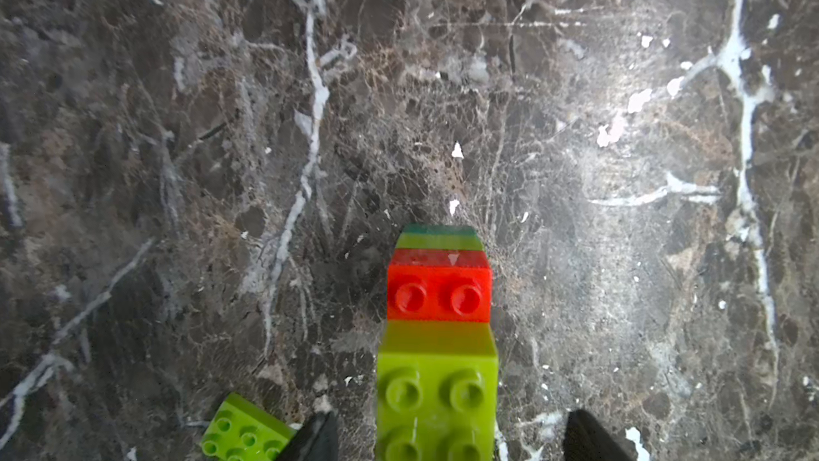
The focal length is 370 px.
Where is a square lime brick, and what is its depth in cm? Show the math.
Position in the image: (437, 362)
Edge pixels: (377, 395), (496, 398)
Apparent size = sqrt((496 - 377)**2 + (398 - 395)**2) = 119 px
Physical size ~ 3.0 cm
Distance from the camera = focal length * physical size / apparent size = 370 * 3.0 / 119 = 9.3 cm
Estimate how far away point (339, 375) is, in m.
0.222
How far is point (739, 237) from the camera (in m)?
0.212
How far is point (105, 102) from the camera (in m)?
0.198
